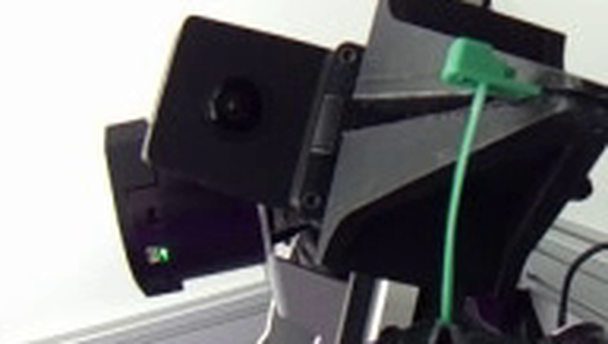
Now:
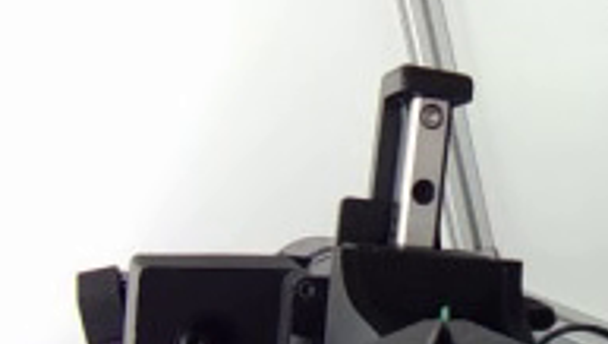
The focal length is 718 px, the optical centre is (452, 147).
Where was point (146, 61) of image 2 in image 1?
out of view
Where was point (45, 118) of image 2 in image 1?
[77, 51]
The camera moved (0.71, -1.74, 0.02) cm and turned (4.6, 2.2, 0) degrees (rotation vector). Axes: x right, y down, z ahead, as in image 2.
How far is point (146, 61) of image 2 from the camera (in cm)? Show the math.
Same point in image 1: out of view, so can't triangulate
Depth ≈ 71.8 cm
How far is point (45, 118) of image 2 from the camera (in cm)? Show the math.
Same point in image 1: (77, 51)
Lens distortion: too large to triangulate
Depth ≈ 67.9 cm
